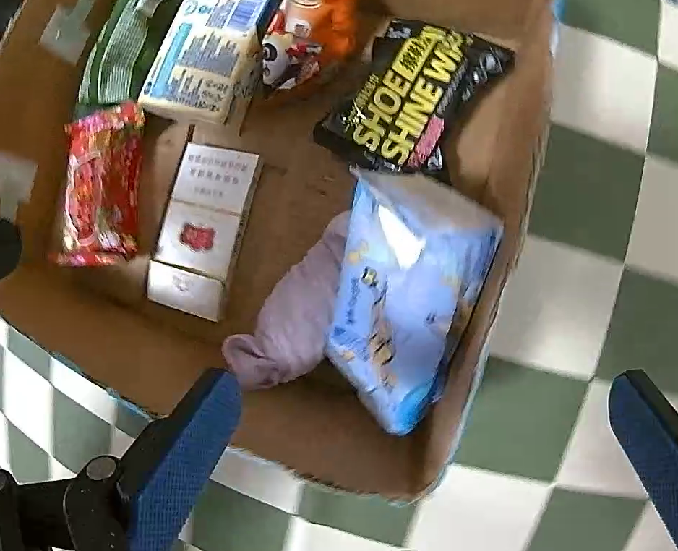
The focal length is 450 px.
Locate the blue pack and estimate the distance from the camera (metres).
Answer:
(413, 290), 0.158 metres

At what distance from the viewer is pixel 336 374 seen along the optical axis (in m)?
0.262

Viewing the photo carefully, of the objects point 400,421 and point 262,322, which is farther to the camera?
point 262,322

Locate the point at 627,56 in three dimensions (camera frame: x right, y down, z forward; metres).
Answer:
(0.193, -0.152, 0.233)

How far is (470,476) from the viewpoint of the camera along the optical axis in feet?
0.854

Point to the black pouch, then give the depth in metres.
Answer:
[413,98], 0.231 metres

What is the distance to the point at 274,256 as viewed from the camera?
27.6 centimetres

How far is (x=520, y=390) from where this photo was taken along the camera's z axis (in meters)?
0.253

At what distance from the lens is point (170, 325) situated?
0.291m

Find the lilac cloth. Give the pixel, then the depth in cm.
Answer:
(297, 319), 22.8 cm

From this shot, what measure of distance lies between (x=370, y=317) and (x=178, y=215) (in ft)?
0.512

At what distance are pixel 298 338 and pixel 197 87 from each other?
0.525ft

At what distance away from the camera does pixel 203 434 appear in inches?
3.83

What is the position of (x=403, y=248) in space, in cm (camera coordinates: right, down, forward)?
(2.4, -1.0, 16.3)

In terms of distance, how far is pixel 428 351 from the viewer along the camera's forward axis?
0.529 feet

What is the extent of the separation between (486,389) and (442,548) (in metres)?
0.124

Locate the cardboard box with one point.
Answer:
(499, 160)

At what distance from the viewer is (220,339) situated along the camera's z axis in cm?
28.3

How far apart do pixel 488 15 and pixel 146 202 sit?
0.861 ft

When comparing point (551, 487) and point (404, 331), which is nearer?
point (404, 331)

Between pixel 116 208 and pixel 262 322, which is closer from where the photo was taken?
pixel 262 322
